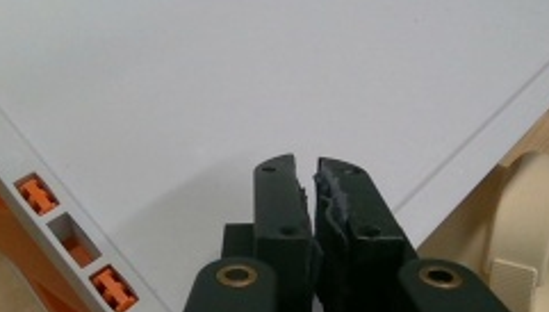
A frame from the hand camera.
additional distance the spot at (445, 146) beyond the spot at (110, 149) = 2.4 cm
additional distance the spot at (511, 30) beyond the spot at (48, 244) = 7.8 cm
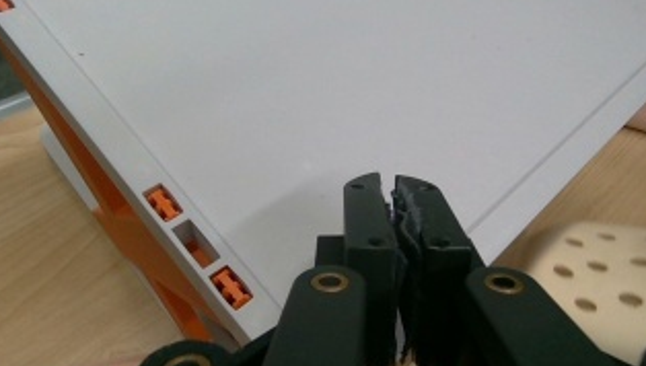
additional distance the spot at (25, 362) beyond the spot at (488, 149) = 10.0 cm
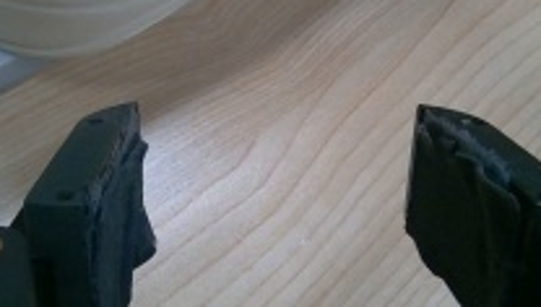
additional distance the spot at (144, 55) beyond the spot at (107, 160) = 10.2 cm
